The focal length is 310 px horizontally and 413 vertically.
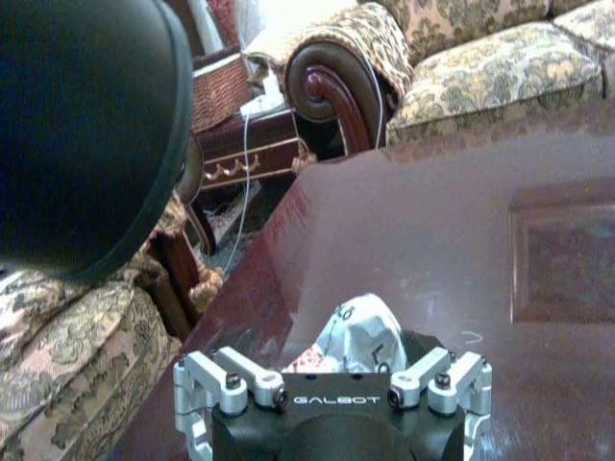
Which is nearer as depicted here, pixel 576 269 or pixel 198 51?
pixel 576 269

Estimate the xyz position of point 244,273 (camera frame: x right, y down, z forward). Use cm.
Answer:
(-9.0, 3.7, 43.1)

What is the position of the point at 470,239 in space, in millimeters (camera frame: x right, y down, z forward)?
(168, 2, 325)

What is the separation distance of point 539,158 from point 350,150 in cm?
72.6

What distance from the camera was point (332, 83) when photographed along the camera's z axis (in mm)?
1015

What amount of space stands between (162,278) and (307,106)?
24.50 inches

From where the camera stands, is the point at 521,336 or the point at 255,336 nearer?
the point at 521,336

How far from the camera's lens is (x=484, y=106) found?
0.840 meters

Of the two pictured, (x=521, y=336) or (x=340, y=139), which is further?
(x=340, y=139)

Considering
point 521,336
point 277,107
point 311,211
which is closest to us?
point 521,336

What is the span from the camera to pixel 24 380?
1.747 ft

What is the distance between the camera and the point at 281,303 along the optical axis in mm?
353

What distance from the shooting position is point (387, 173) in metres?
0.512

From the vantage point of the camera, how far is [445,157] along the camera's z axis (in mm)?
485

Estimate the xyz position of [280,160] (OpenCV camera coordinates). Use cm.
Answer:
(-12.6, -24.3, 132.7)

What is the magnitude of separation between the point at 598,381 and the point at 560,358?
0.064ft

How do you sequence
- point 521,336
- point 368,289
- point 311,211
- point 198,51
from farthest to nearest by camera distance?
point 198,51
point 311,211
point 368,289
point 521,336

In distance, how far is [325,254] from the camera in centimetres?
39.6

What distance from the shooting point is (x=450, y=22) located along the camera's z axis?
1267 mm

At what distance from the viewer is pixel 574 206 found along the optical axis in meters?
0.313

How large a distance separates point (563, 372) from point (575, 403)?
1.8 cm

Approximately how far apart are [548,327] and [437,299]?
0.265ft

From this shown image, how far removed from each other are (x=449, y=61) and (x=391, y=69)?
214 mm
